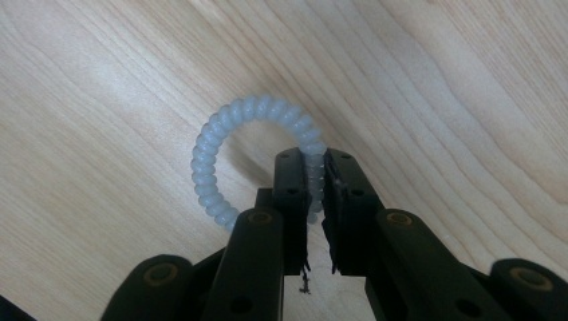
Please tell me the depth of the spot at pixel (x=468, y=134) as seen from the camera. Use cm. -> 14.6
Tell me the distance between the camera and the spot at pixel (x=256, y=127). Use cm. -> 14.1
Can you estimate how far the spot at pixel (x=47, y=114) is from the spot at pixel (x=256, y=127) in cm? -> 9.8
Report the depth value at the spot at pixel (x=158, y=203). Use cm. -> 14.7
